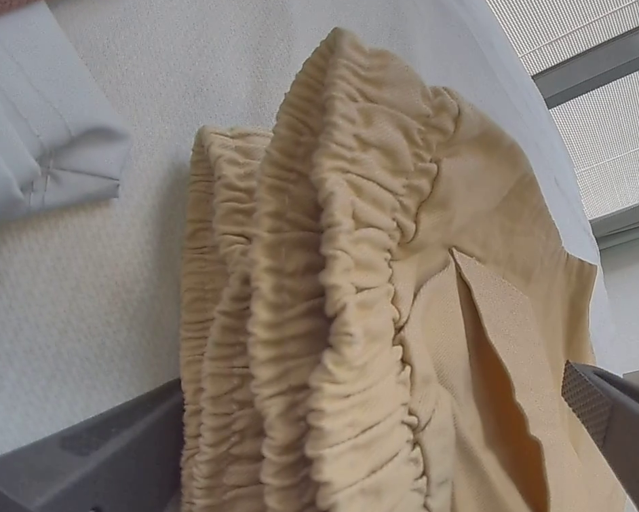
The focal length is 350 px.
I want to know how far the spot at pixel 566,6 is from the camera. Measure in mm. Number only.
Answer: 851
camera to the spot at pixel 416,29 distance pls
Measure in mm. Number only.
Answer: 219
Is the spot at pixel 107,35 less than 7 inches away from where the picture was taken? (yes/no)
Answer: Yes.
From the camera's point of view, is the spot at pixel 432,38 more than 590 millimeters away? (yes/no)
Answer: No.
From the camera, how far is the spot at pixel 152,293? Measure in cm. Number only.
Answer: 7.7
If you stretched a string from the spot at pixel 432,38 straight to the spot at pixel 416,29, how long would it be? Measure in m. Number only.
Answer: 0.034
